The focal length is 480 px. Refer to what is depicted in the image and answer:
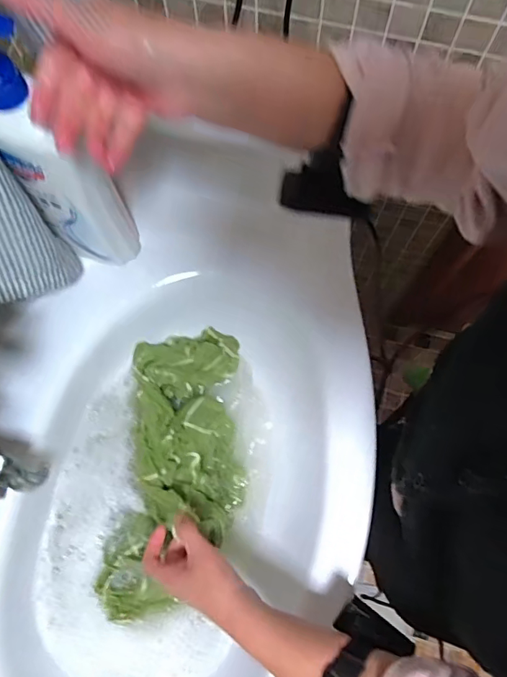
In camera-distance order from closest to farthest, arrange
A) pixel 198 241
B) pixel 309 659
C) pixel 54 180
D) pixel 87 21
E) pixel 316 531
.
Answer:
1. pixel 87 21
2. pixel 309 659
3. pixel 54 180
4. pixel 316 531
5. pixel 198 241

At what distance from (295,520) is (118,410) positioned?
27.3 centimetres

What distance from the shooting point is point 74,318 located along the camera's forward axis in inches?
23.53

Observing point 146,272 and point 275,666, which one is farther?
point 146,272

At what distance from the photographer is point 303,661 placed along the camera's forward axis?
361mm

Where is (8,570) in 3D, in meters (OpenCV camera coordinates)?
(-0.309, 0.293, 0.583)

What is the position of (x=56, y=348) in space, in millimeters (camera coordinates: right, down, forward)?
(-237, 14, 588)

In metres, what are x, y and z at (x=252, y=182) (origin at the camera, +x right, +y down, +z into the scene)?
(0.000, -0.189, 0.623)

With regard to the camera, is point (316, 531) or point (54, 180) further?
point (316, 531)

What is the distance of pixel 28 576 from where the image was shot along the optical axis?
0.584 metres

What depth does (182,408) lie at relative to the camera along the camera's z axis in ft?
2.079

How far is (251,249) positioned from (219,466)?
10.82 inches

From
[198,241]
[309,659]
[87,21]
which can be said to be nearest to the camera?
[87,21]

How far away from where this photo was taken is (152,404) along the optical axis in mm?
637

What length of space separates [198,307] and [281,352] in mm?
123

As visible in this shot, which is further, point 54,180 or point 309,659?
point 54,180

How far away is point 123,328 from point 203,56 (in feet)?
1.217

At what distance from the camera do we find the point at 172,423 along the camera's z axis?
626 millimetres

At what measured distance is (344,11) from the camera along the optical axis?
24.56 inches

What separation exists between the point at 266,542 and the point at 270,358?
0.231 metres

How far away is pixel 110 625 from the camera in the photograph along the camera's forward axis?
1.838 feet

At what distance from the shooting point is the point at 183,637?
547 millimetres

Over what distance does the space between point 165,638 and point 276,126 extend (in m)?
0.559
